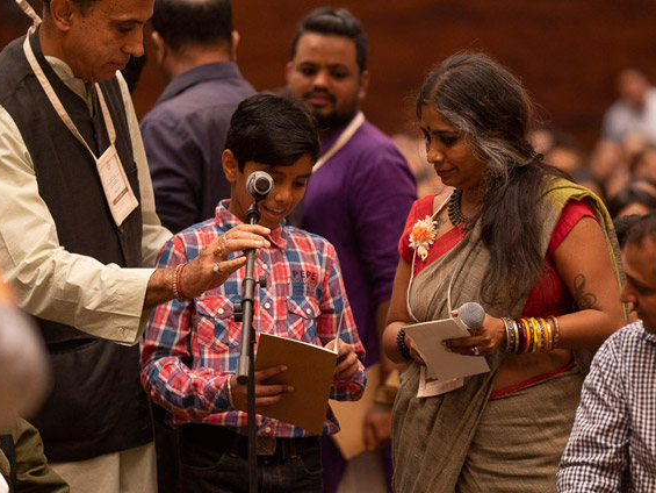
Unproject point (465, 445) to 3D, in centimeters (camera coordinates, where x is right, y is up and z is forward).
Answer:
(32, -46, 529)

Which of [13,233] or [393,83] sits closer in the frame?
[13,233]

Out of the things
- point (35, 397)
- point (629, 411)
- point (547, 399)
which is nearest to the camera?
point (35, 397)

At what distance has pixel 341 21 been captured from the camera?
776 cm

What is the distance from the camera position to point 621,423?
4.41 m

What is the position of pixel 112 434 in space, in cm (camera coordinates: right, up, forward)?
(-54, -47, 565)

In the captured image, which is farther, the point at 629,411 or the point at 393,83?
the point at 393,83

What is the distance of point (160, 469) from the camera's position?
267 inches

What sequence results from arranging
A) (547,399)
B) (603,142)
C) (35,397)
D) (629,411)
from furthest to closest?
(603,142)
(547,399)
(629,411)
(35,397)

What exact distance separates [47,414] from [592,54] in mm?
17839

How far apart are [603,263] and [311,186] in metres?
2.23

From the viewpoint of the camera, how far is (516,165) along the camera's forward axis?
5363mm

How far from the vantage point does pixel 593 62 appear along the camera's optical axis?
75.3 feet

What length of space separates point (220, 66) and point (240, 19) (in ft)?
44.6

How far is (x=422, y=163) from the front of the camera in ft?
53.9

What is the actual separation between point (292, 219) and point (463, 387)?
1817 mm

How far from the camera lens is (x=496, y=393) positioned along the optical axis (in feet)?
17.5

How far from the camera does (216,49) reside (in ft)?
24.6

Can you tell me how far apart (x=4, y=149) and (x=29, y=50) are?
17.3 inches

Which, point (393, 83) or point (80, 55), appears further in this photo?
point (393, 83)

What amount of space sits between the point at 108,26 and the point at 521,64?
17.4m

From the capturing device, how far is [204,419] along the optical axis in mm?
5355

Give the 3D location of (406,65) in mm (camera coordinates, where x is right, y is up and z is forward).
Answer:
(760, 1738, 21916)
